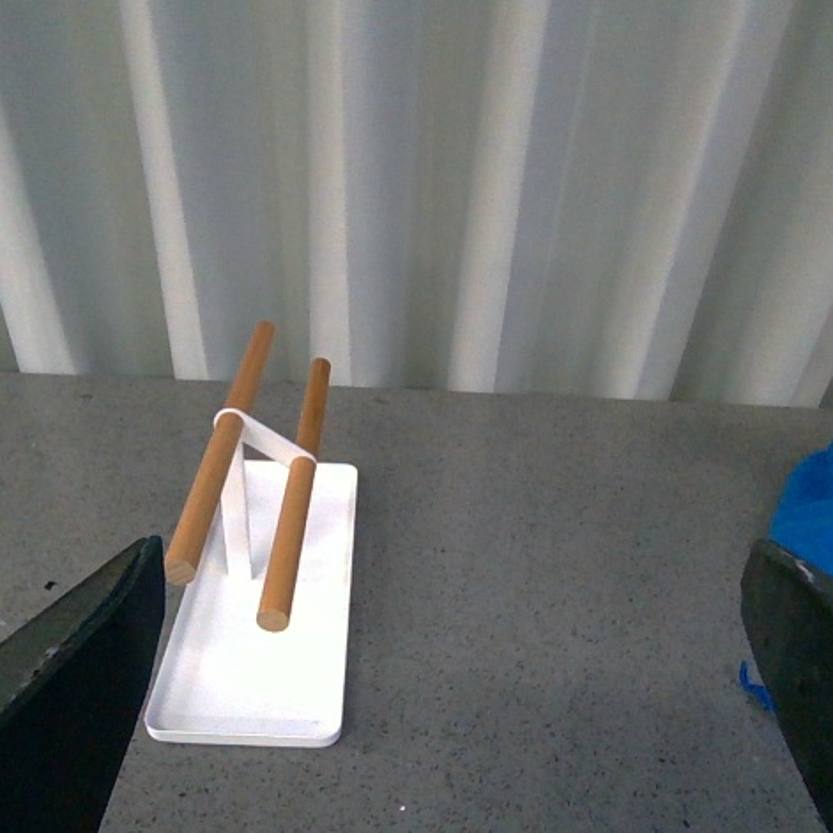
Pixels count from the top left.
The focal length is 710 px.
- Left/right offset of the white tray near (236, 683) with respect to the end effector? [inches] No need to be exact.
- left: 4 inches
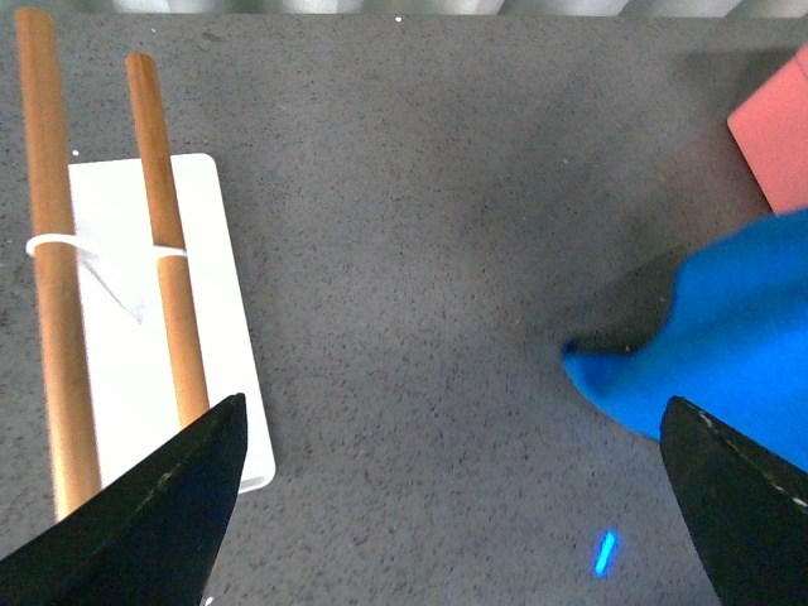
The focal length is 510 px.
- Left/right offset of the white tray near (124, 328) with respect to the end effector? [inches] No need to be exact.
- left: 8 inches
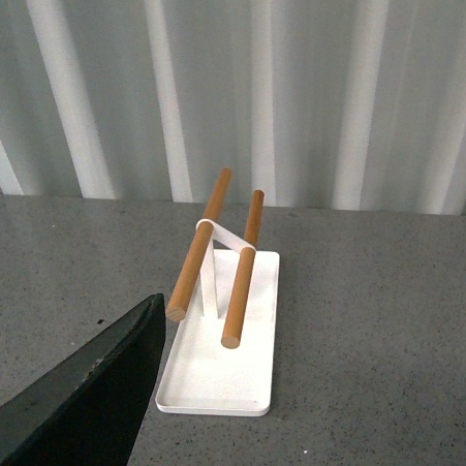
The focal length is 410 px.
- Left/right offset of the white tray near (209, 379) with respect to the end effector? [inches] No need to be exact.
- left: 4 inches
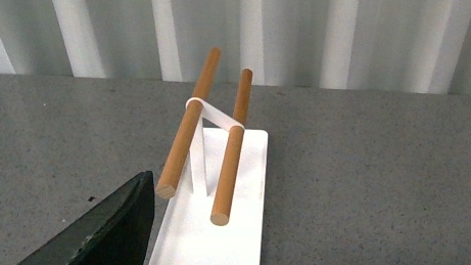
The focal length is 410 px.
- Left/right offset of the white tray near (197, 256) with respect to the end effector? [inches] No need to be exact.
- left: 4 inches
